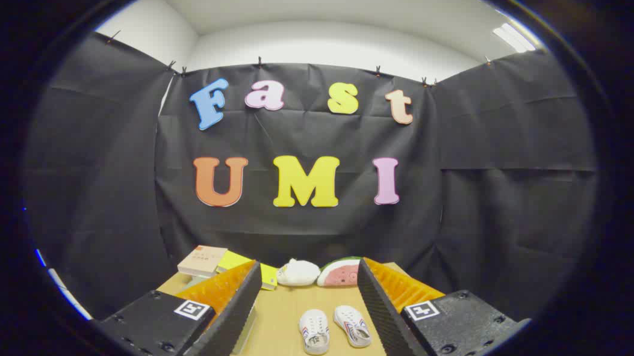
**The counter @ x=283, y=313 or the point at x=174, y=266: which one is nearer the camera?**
counter @ x=283, y=313

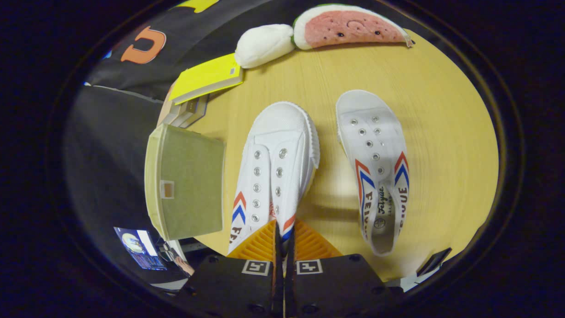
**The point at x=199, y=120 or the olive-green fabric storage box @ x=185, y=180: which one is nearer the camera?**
olive-green fabric storage box @ x=185, y=180

